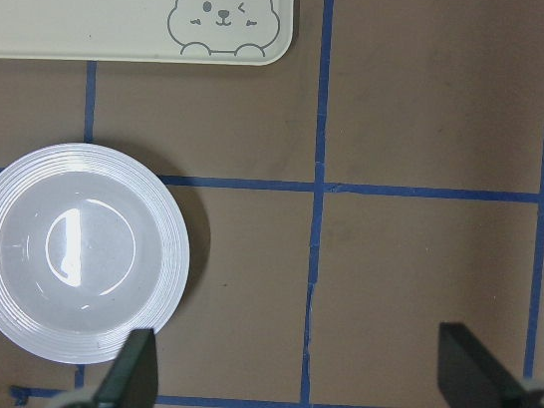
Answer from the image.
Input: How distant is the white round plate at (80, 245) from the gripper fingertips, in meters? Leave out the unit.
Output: 0.385
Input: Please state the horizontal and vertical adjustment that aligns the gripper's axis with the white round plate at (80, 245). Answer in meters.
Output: left by 0.202 / down by 0.059
